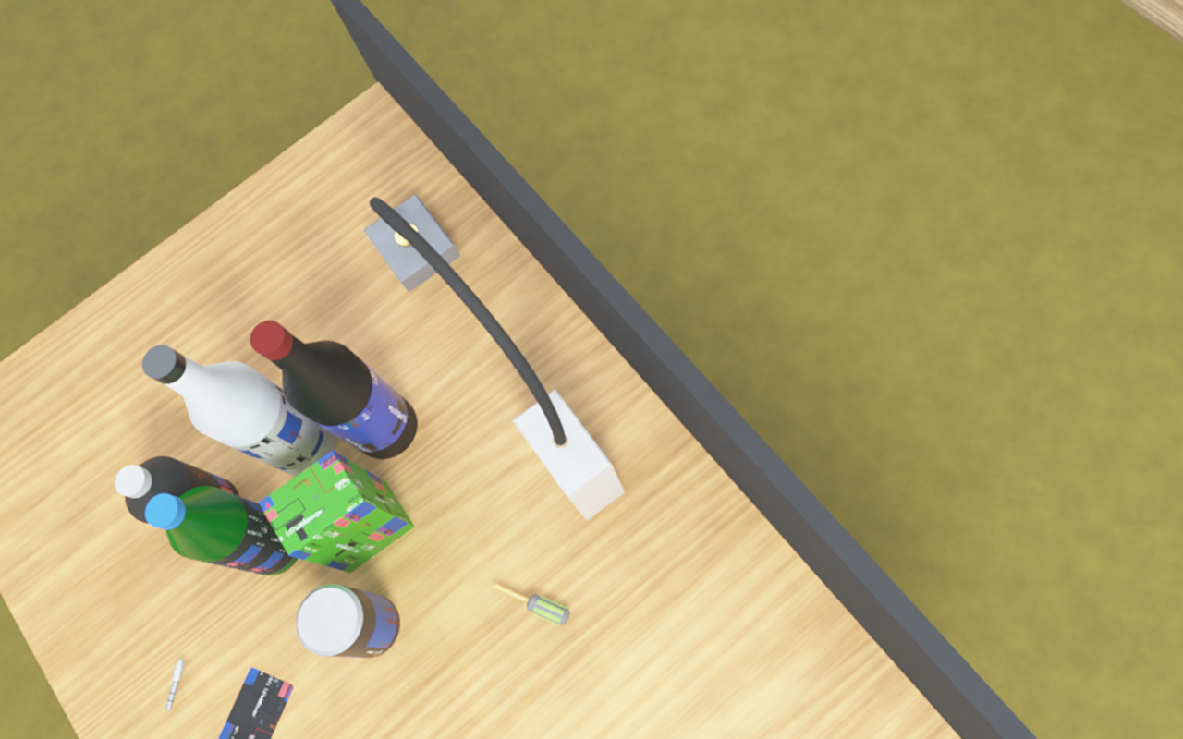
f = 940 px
Operator: Tell me how much more distant the spot at <294, 224> is than the plug at <175, 683>. Answer in centimeters.
Robot: 16.5 centimetres.
Operator: Nearer to camera: the can at <347, 623>, or the spot at <264, 365>?
Robot: The can at <347, 623>.
Operator: From the camera's point of view, which is nearer: the spot at <214, 430> or the spot at <110, 2>?
Robot: The spot at <214, 430>.
Operator: Compute the norm of the vector from the plug at <175, 683> to the can at <347, 623>. Answer in centimeters.
Robot: 26.1 centimetres.
Operator: Length of the straight line joining the spot at <294, 224> and the spot at <1102, 5>, in centimeters?
Robot: 180.5 centimetres.
